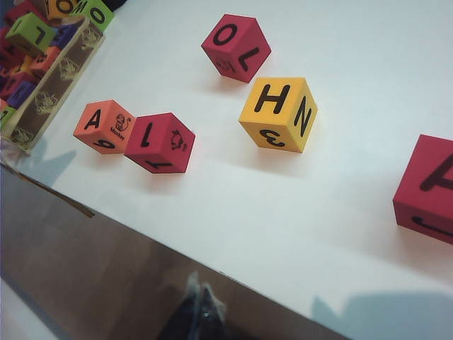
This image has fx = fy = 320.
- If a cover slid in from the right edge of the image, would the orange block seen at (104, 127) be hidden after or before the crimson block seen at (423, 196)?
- After.
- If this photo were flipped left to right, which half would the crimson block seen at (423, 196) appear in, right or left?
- Left.
